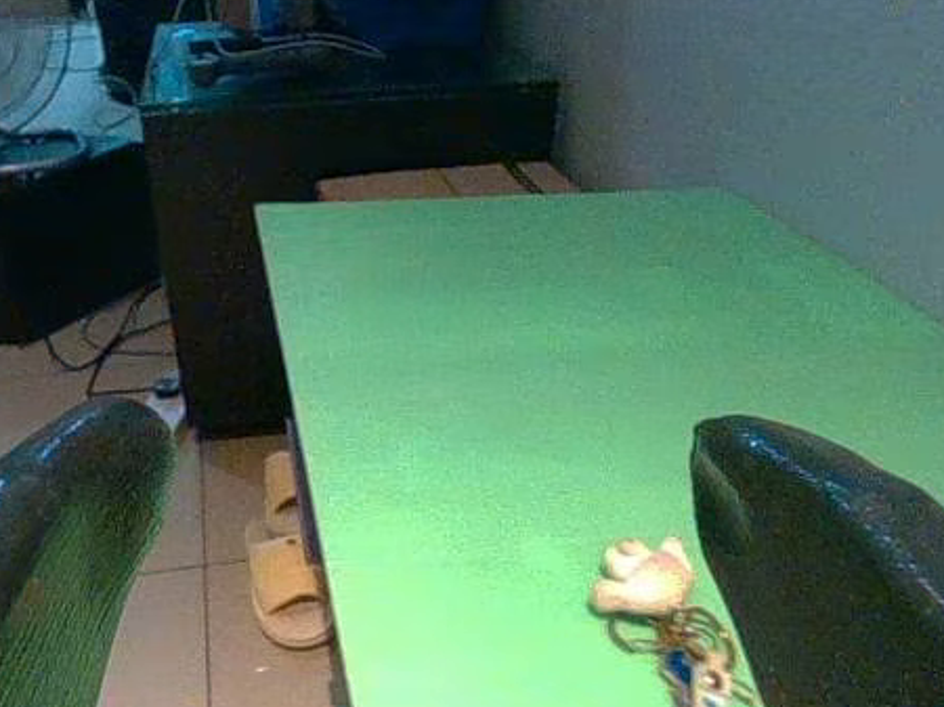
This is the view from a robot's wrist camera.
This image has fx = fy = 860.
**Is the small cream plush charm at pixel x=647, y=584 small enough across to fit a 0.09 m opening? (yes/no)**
Yes

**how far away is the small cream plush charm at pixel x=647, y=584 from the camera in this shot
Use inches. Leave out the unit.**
14.5

